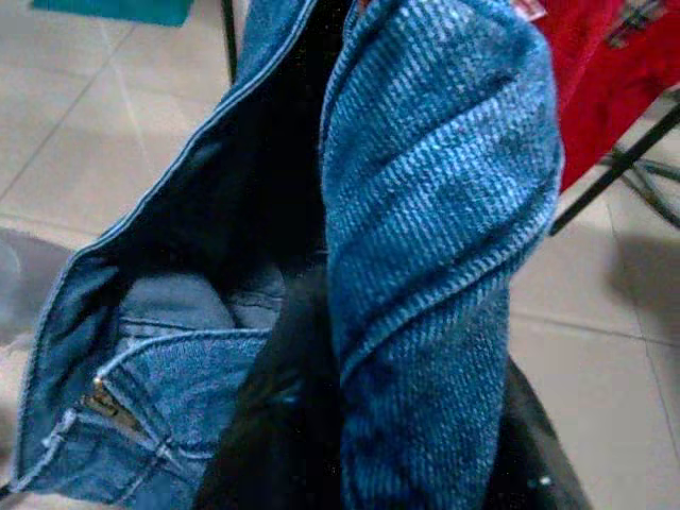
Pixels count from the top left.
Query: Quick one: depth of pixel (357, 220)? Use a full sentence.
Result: The distance between the lens and pixel (357, 220) is 6.0 cm.
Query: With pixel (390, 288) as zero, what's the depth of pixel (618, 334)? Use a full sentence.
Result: The depth offset of pixel (618, 334) relative to pixel (390, 288) is 93.8 cm.
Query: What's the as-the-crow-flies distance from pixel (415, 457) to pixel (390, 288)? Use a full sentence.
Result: The estimated distance from pixel (390, 288) to pixel (415, 457) is 2.2 cm.
